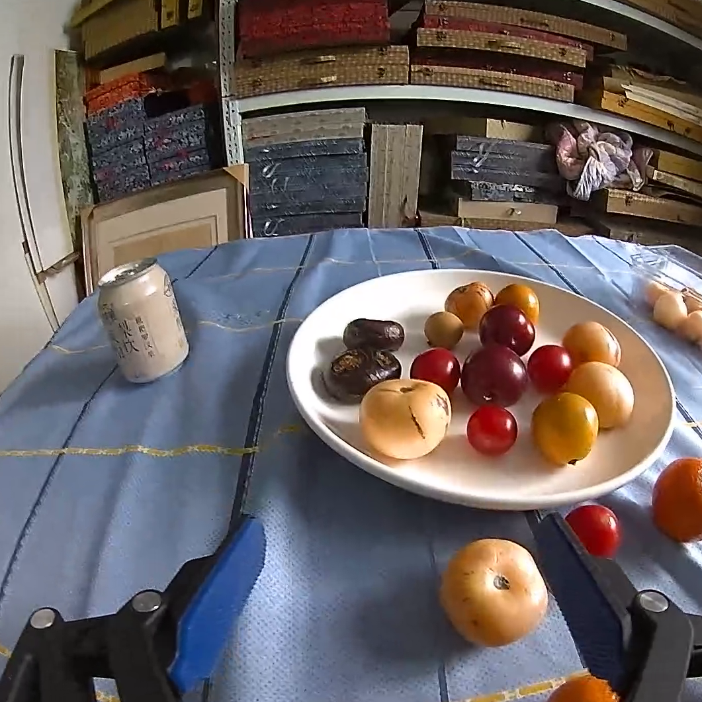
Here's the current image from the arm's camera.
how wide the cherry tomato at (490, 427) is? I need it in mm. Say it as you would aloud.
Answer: Twenty-seven millimetres
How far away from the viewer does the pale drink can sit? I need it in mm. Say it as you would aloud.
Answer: Two hundred forty-three millimetres
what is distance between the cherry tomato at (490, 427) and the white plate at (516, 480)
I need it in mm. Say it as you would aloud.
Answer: Thirty-one millimetres
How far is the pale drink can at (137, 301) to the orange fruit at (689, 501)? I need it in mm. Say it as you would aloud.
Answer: Three hundred sixty-six millimetres
